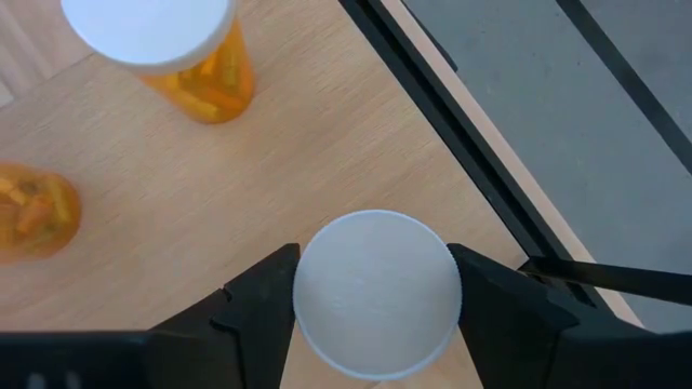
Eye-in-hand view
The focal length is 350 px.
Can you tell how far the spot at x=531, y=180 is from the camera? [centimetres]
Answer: ~21 cm
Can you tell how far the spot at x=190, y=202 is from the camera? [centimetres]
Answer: ~16 cm
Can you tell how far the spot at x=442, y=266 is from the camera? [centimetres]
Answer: ~9 cm
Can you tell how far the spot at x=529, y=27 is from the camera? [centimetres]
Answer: ~116 cm
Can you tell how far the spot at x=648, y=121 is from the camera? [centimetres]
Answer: ~118 cm
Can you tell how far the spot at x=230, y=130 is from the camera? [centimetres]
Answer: ~16 cm
